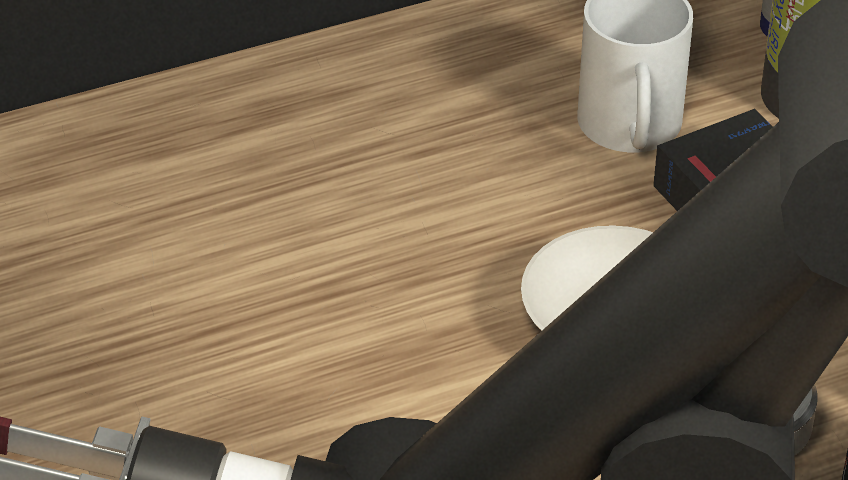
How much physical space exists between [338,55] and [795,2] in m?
0.361

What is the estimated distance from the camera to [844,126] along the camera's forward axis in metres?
1.062

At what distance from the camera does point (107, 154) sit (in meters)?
1.718

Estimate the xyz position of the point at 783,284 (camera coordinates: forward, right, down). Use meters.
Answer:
(1.139, 0.177, 0.022)

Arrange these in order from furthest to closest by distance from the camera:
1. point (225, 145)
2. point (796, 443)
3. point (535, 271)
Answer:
point (225, 145), point (535, 271), point (796, 443)

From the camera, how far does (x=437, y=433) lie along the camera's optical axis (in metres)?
1.288

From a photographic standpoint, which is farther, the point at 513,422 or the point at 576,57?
the point at 576,57

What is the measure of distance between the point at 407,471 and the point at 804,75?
33.9 cm

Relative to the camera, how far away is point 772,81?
5.710 ft

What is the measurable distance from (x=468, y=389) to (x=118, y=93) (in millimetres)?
406

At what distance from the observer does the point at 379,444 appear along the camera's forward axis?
4.411ft

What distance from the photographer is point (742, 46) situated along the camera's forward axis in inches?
71.47

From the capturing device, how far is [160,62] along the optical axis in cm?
188.5

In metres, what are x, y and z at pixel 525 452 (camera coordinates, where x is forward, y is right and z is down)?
(1.238, 0.054, 0.114)

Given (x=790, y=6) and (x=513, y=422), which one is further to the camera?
(x=790, y=6)

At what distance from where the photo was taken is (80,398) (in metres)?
1.539

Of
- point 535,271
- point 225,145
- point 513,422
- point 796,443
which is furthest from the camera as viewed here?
point 225,145

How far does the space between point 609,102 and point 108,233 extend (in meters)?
0.376

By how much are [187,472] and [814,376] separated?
36.3cm

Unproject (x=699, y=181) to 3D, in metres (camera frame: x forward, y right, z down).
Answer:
(1.638, 0.195, -0.041)

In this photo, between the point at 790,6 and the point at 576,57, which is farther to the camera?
the point at 576,57

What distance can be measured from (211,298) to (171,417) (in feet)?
0.372

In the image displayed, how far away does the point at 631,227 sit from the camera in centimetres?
161.8
